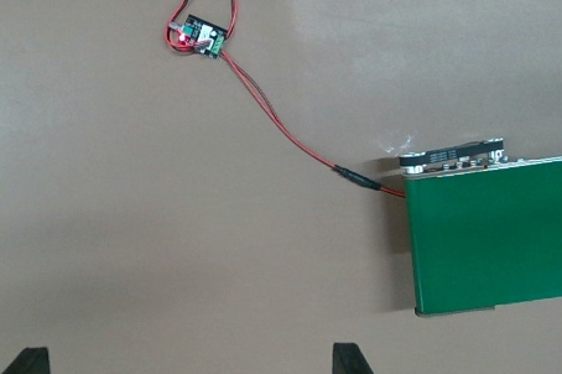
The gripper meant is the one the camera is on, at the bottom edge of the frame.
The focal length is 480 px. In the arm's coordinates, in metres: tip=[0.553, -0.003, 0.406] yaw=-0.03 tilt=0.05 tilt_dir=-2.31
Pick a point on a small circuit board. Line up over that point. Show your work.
Small circuit board: pixel (199, 39)
Where the gripper would land: (227, 182)
Gap right in the picture ≈ -0.029 m
Gap up in the picture ≈ 0.166 m
Picture right, in the arm's axes = (cos(yaw), sin(yaw)) = (cos(-0.03), sin(-0.03)) = (1.000, -0.030)
Picture up, in the arm's axes = (-sin(yaw), cos(yaw)) = (0.030, 1.000)
Move = gap right × picture right + gap up × picture up = -0.029 × (1.000, -0.030) + 0.166 × (0.030, 1.000) = (-0.024, 0.167) m
New position = tip + move = (0.553, -0.003) + (-0.024, 0.167) = (0.529, 0.164) m
Length of the move = √((-0.024)² + 0.167²) = 0.169 m
Already lined up (within 0.02 m)? 0.169 ≥ 0.02, so no
